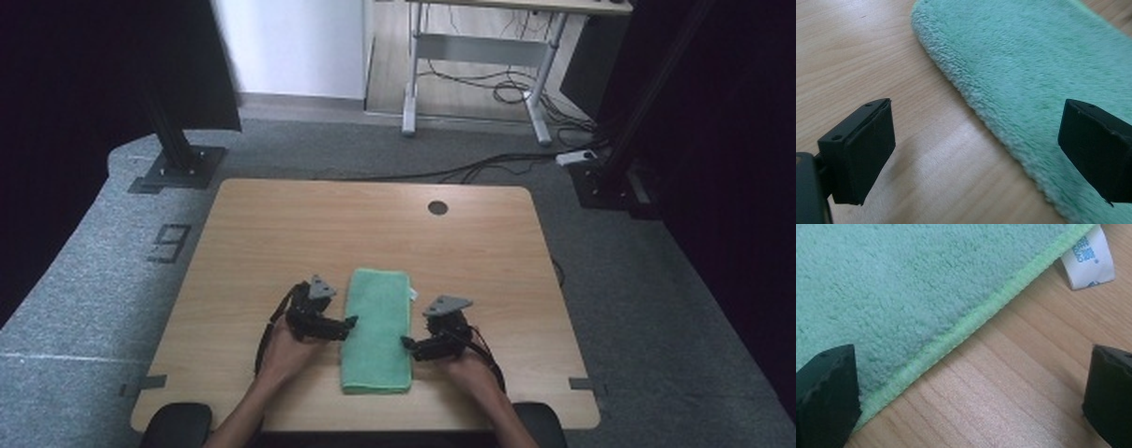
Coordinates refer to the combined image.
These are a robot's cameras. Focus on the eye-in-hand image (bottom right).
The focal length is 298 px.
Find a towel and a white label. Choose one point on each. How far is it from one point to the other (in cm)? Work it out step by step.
Towel: pixel (826, 269), depth ≈ 10.8 cm
White label: pixel (1087, 264), depth ≈ 12.5 cm
Gap in the image plane ≈ 10.4 cm
Depth gap = 12.5 − 10.8 = 1.7 cm
Distance = √(gap in the image plane² + depth gap²) = √(10.4² + 1.7²) = 10.5 cm
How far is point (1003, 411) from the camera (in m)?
0.101
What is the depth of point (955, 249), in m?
0.117
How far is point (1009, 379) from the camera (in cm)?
10.7
